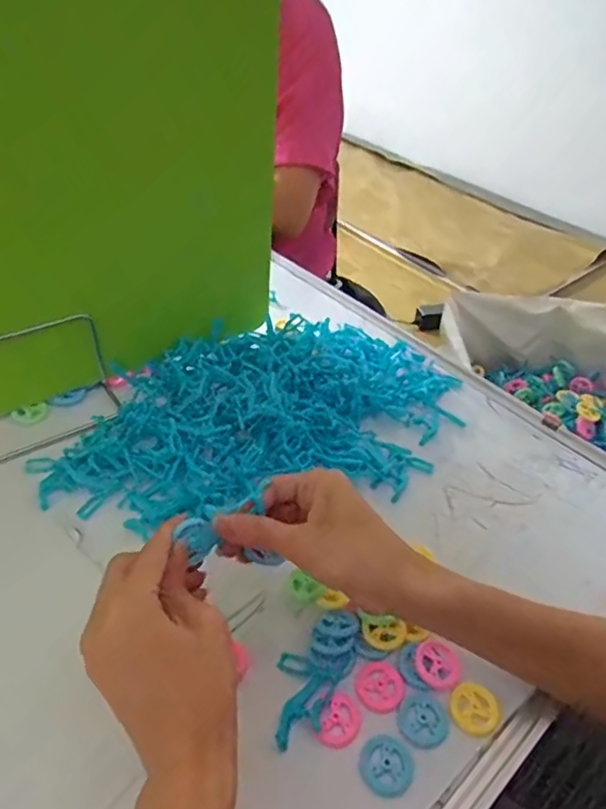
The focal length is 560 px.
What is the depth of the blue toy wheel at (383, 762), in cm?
32.5
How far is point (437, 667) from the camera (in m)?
0.361
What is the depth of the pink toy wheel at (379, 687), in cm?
35.8
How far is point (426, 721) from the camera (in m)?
0.343
